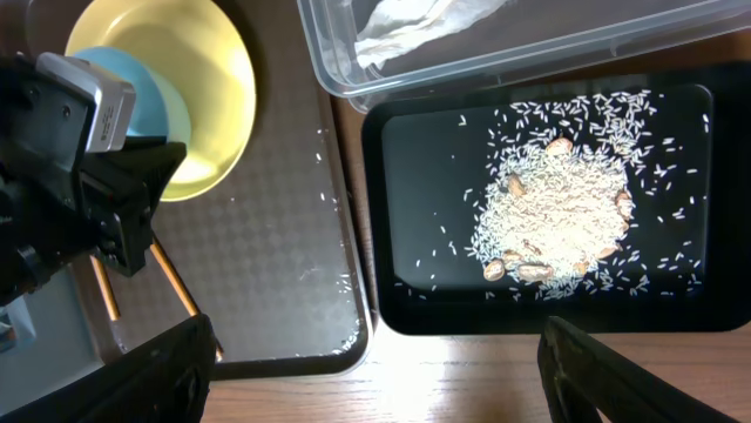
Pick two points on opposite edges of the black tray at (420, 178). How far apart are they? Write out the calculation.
True size ≈ 28.0 cm
Edge pixels: (374, 231), (743, 195)
Size in the image = √((743 - 374)² + (231 - 195)²) = 371 px
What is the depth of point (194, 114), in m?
0.342
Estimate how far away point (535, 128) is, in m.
0.301
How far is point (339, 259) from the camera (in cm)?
34.8
